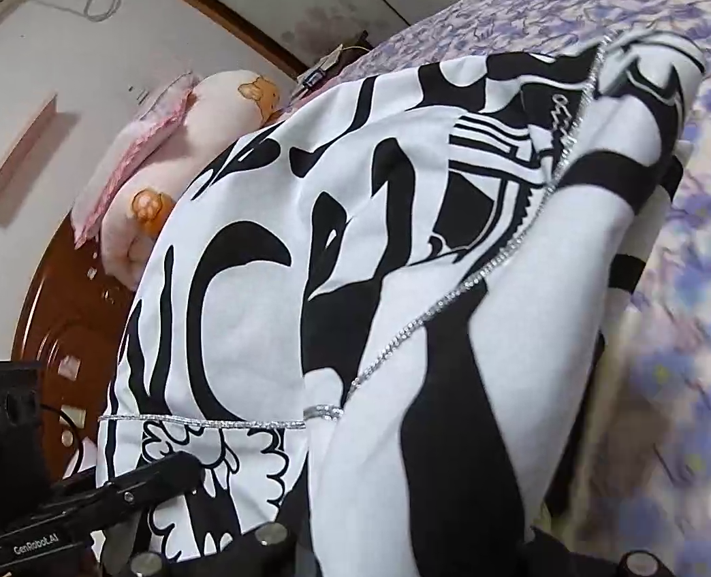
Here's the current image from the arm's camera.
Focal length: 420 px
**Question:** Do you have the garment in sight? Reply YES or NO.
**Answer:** YES

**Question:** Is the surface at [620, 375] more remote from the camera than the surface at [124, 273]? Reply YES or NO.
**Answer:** NO

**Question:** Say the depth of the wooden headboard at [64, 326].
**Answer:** 109.4cm

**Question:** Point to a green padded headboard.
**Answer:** not in this picture

